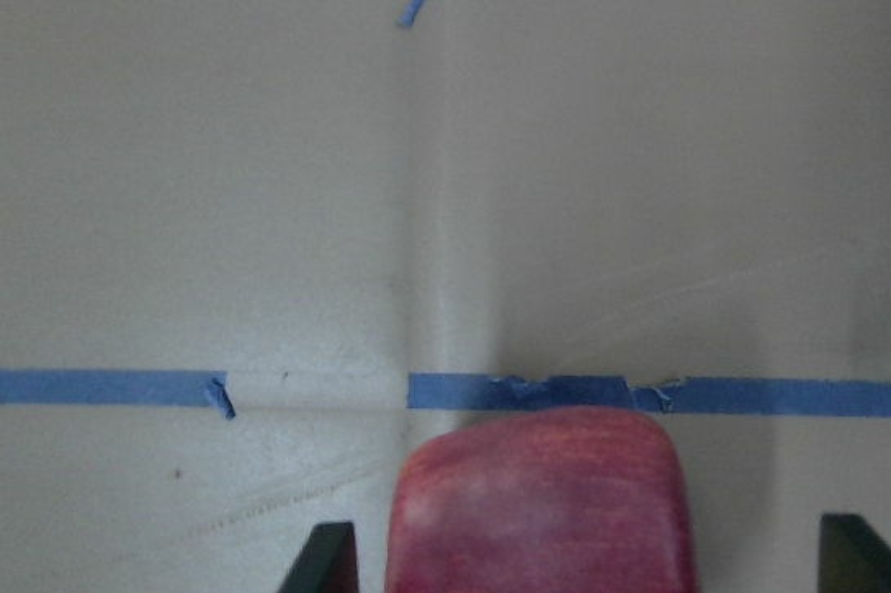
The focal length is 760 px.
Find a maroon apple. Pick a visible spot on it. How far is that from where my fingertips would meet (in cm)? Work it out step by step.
Where the fingertips would meet: pixel (582, 534), depth ~ 16.0 cm
Maroon apple: pixel (540, 530), depth ~ 15.1 cm
Forward = object depth - fingertip depth = 15.1 - 16.0 = -0.9 cm
Right of the fingertips ~ -0.9 cm
Down from the fingertips ~ -0.4 cm
Distance = sqrt(forward**2 + right**2 + down**2) = sqrt((-0.9)**2 + (-0.9)**2 + (-0.4)**2) = 1.3 cm
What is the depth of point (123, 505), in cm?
21.3
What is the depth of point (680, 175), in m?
0.203
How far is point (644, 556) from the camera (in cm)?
14.9
